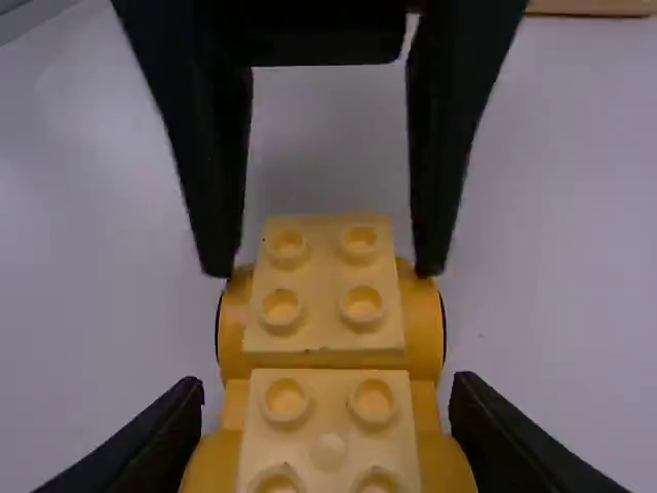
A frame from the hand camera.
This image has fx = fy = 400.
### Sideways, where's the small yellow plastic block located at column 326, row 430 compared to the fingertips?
left 1 millimeter

